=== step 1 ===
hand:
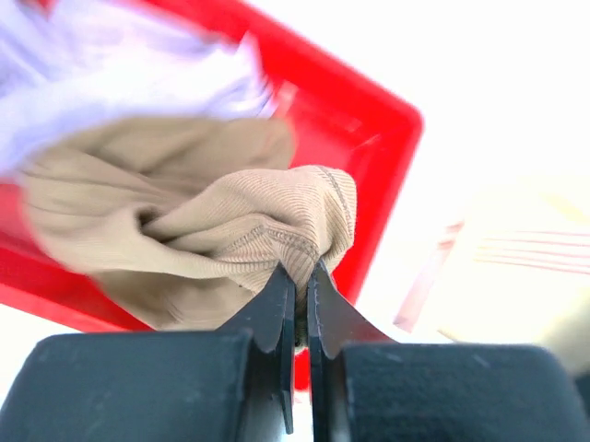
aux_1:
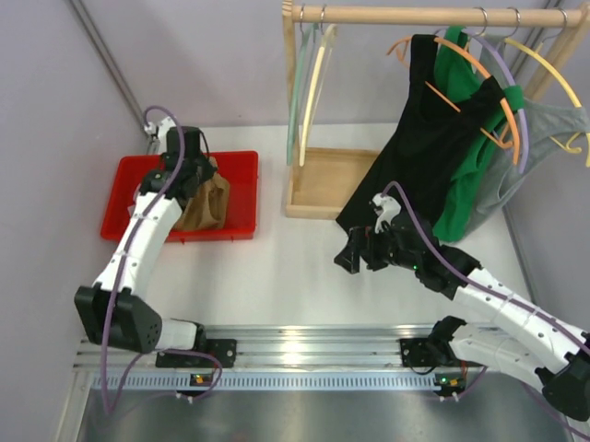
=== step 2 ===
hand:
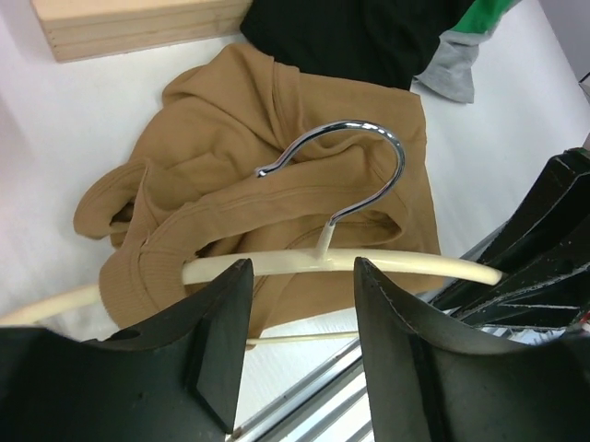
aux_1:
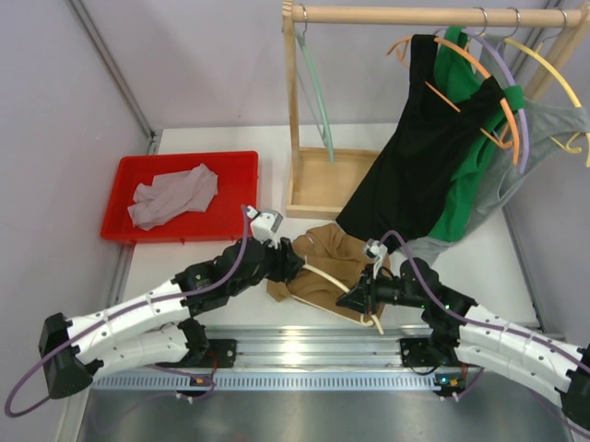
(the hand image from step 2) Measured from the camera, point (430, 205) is 39.2 cm away.
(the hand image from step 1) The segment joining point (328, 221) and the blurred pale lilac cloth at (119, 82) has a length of 27.6 cm.
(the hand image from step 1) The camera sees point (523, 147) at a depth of 48.2 cm.
